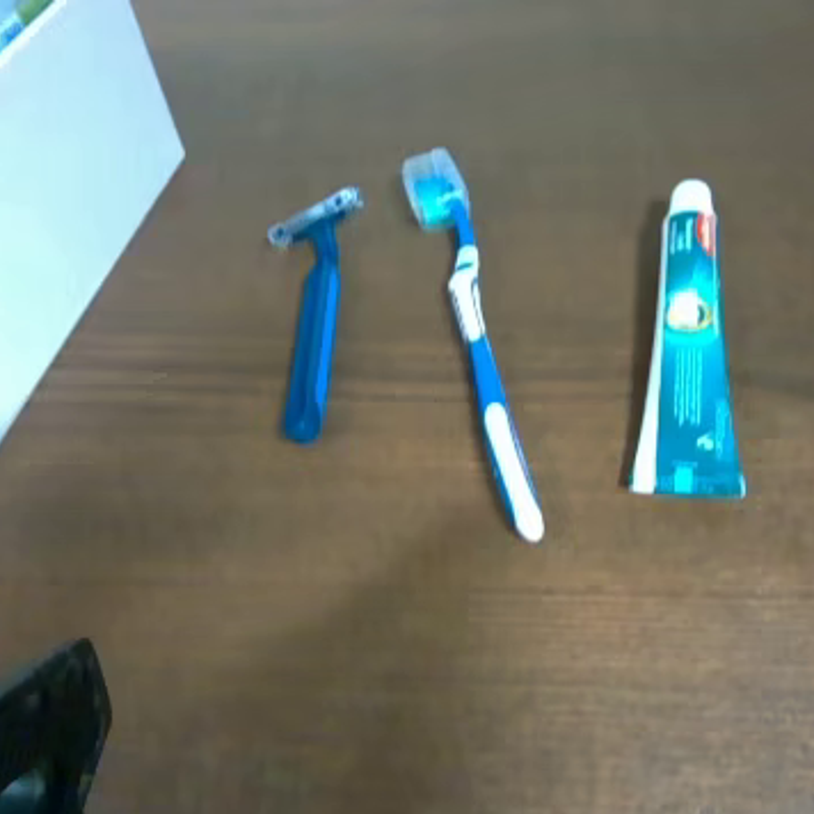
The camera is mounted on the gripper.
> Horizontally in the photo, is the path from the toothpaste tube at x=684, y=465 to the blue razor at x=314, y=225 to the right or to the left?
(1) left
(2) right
1
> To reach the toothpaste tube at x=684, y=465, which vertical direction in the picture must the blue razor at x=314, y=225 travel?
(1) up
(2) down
2
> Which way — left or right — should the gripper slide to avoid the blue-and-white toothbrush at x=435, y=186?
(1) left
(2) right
2
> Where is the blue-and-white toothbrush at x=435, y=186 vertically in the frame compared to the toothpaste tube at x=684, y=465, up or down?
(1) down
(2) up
2
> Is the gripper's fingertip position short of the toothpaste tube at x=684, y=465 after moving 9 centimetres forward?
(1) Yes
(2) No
1
